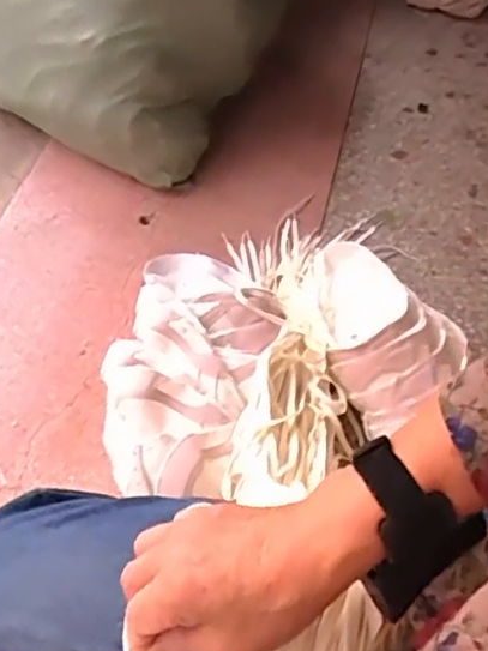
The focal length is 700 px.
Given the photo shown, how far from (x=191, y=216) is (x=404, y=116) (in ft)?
1.658

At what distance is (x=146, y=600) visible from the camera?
368 millimetres

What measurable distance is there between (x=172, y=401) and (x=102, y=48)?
545 mm

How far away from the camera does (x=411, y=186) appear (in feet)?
4.098

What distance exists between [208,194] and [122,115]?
211mm

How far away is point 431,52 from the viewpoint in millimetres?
1463

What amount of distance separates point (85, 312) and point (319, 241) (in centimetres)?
39.3

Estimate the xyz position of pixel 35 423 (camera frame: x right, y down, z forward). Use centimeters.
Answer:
(-27.5, 12.7, 96.2)

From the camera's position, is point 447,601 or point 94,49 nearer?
point 447,601

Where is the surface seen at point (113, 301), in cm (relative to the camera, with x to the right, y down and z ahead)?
(-19.6, -3.8, 106.7)

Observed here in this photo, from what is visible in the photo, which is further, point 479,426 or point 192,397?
point 192,397

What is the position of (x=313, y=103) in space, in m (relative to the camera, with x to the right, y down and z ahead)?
(0.143, -0.456, 1.388)

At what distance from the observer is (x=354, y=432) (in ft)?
3.198

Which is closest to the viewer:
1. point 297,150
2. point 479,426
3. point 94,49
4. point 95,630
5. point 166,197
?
point 479,426

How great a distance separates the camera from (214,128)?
1288 millimetres

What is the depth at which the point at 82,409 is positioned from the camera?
0.984 metres

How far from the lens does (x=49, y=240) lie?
3.710 ft

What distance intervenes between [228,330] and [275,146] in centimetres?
55.8

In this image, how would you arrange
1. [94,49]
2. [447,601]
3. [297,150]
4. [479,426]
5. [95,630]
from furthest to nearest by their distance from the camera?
[297,150] > [94,49] > [95,630] > [447,601] > [479,426]

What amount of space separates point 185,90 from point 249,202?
21.9 centimetres

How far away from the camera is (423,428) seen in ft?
1.124

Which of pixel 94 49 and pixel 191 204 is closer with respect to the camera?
pixel 94 49

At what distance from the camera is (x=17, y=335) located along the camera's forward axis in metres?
1.033
